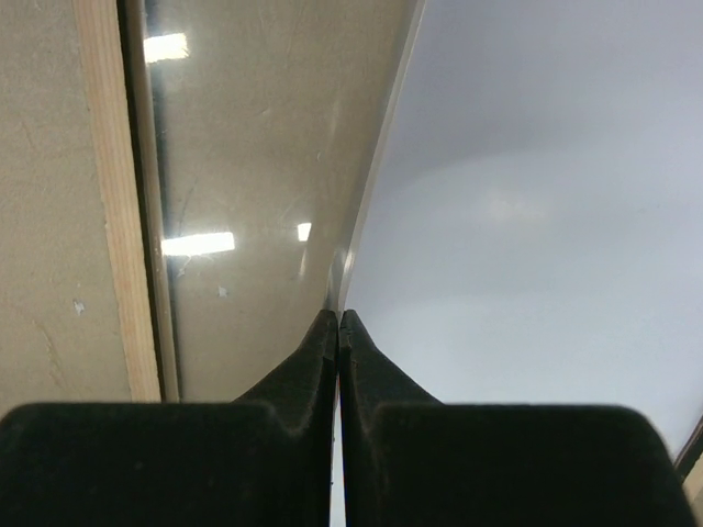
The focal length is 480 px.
**Report the point-to-point distance between the surface at (x=393, y=195) and the surface at (x=458, y=114). In inches, please.**
About 1.7 in

**Distance of the surface at (x=254, y=406) from camera < 0.59 in? (yes/no)**
No

**Checking: how far is the surface at (x=467, y=172) from my camera right now in inches?**
About 8.3 in

**How far does the surface at (x=393, y=195) lie from the point of view of this shot in inches?**
About 8.4 in

